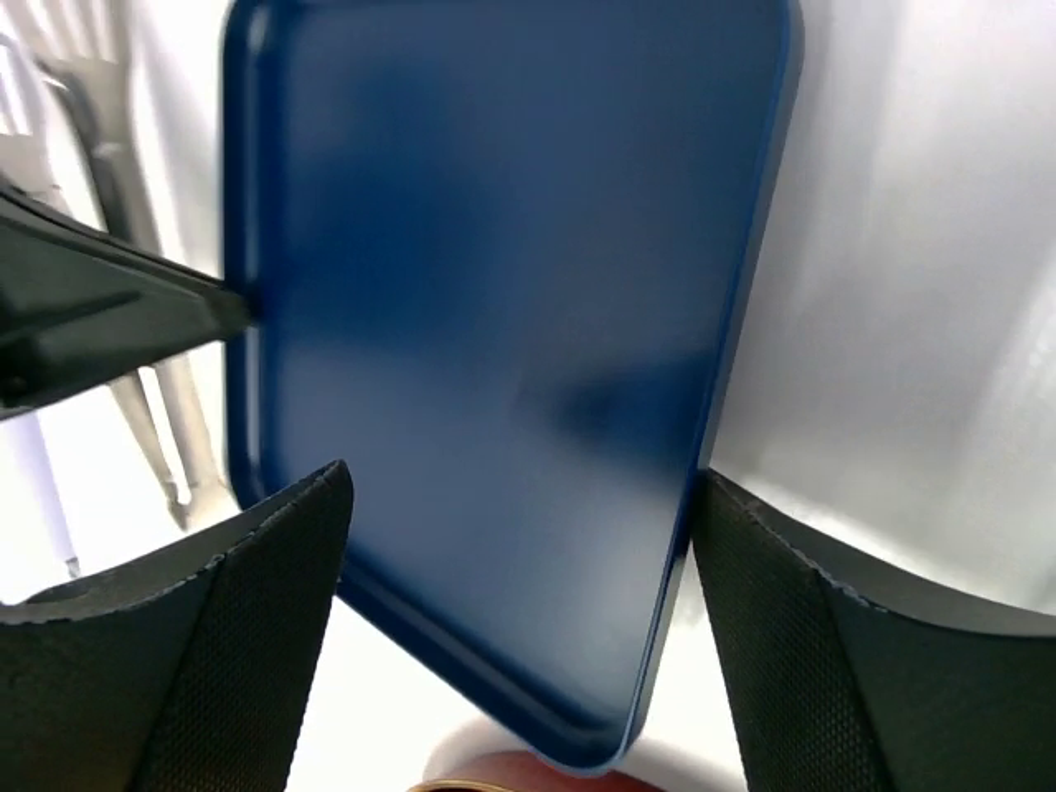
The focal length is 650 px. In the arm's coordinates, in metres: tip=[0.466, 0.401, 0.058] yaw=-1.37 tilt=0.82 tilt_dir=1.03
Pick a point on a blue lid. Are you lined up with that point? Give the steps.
Blue lid: pixel (492, 202)
Spot straight below the gripper: (579, 439)
Error right in the image ≈ -0.032 m
Error up in the image ≈ 0.058 m
Image right, in the arm's axes = (cos(yaw), sin(yaw)) = (cos(-1.37), sin(-1.37)) = (0.199, -0.980)
Image up, in the arm's axes = (-sin(yaw), cos(yaw)) = (0.980, 0.199)
Move = error right · image right + error up · image up = -0.032 · (0.199, -0.980) + 0.058 · (0.980, 0.199) = (0.050, 0.043) m
New position = tip + move = (0.466, 0.401) + (0.050, 0.043) = (0.516, 0.444) m
Distance to move = √(0.050² + 0.043²) = 0.066 m
Lined up (within 0.02 m)? 0.066 ≥ 0.02, so no
